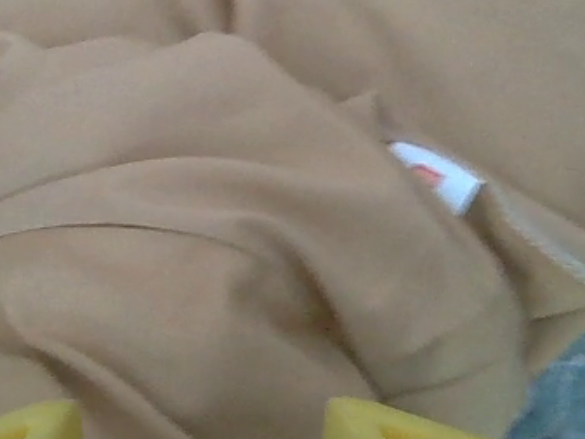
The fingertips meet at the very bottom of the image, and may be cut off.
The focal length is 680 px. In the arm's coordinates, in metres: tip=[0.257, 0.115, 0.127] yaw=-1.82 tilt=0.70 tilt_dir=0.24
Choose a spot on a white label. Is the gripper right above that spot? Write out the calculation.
White label: at (457, 184)
Spot straight below the gripper: (292, 380)
Offset right in the image ≈ 0.034 m
Offset up in the image ≈ 0.045 m
Image right, in the arm's axes = (cos(yaw), sin(yaw)) = (cos(-1.82), sin(-1.82)) = (-0.247, -0.969)
Image up, in the arm's axes = (-sin(yaw), cos(yaw)) = (0.969, -0.247)
Move = offset right · image right + offset up · image up = 0.034 · (-0.247, -0.969) + 0.045 · (0.969, -0.247) = (0.035, -0.044) m
Target = tip + move = (0.257, 0.115) + (0.035, -0.044) = (0.292, 0.071) m
Distance to move = √(0.035² + (-0.044)²) = 0.056 m
Lined up (within 0.02 m)? 0.056 ≥ 0.02, so no
